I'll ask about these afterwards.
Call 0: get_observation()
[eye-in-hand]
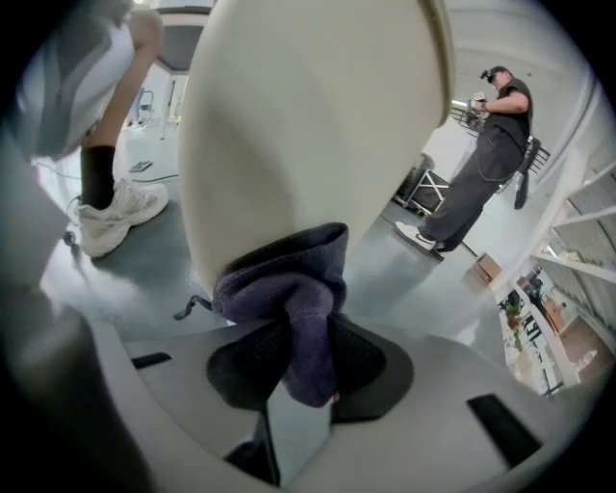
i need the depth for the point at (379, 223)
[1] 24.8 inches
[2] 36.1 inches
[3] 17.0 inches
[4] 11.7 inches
2

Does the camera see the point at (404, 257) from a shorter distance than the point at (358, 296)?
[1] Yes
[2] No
2

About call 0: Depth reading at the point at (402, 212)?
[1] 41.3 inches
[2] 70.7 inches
2

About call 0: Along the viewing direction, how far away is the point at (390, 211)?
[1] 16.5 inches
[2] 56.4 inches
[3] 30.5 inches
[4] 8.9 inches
2

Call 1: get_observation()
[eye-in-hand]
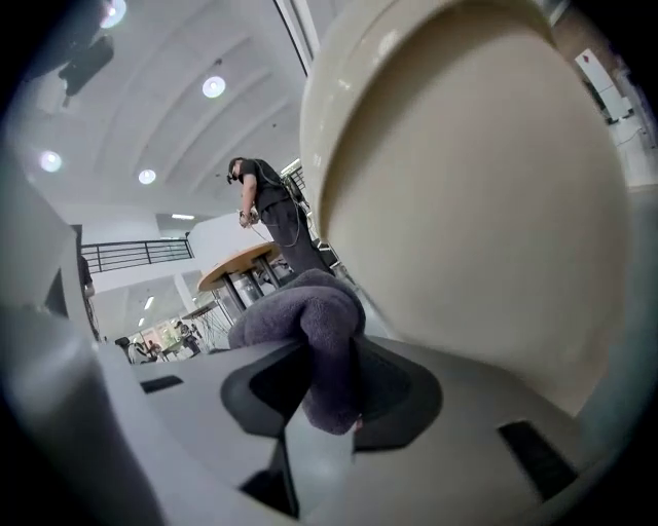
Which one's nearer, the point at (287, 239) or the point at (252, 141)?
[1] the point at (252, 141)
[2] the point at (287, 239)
2

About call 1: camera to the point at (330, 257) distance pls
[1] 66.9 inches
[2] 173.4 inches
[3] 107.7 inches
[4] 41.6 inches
3

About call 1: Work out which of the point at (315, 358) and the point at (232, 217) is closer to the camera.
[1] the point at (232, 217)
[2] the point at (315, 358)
2

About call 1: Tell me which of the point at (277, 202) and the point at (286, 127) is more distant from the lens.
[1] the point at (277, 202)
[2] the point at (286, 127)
2

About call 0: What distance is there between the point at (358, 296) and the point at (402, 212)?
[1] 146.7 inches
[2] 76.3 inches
2

